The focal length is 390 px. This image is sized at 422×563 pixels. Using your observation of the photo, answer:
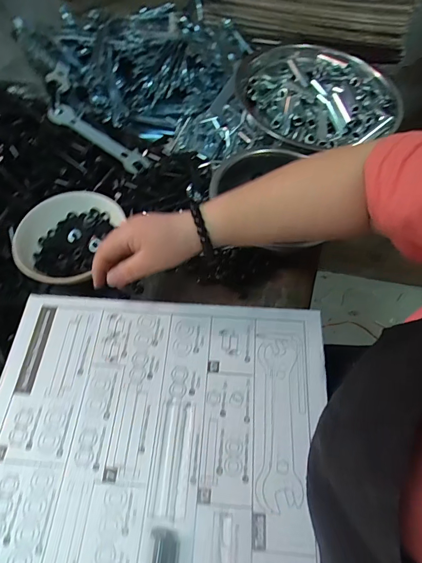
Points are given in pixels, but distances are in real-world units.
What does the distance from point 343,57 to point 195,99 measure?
0.263m

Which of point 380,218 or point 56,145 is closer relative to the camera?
point 380,218

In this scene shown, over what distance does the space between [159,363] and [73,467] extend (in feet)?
0.407

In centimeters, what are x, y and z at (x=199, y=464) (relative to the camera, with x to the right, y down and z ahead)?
(-1.1, 17.0, 36.1)

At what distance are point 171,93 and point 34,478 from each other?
0.636 metres

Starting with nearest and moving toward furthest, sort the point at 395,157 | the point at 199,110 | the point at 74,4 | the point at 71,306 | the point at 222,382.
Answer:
the point at 395,157
the point at 222,382
the point at 71,306
the point at 199,110
the point at 74,4

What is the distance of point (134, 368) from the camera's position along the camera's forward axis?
0.409 m

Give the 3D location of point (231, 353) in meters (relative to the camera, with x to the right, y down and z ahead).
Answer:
(0.022, 0.077, 0.417)

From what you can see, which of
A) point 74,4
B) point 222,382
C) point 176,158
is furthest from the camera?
point 74,4

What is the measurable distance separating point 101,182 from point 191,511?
42.3 cm

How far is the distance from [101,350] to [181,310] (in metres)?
0.098

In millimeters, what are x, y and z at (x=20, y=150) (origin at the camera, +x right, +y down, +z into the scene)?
(-265, -183, 539)

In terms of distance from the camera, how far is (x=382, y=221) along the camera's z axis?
346 millimetres

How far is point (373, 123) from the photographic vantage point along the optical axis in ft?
1.965

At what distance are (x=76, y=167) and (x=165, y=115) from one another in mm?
223

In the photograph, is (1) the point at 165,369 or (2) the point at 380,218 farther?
(1) the point at 165,369

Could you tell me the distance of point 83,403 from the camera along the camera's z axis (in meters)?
0.390

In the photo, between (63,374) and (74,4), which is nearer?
(63,374)

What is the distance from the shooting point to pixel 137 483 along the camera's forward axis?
351 millimetres

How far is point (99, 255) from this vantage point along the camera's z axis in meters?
0.384

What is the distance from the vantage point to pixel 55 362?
41.3 cm

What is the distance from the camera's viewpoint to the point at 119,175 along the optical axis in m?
0.548

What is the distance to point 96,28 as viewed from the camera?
67.9 centimetres
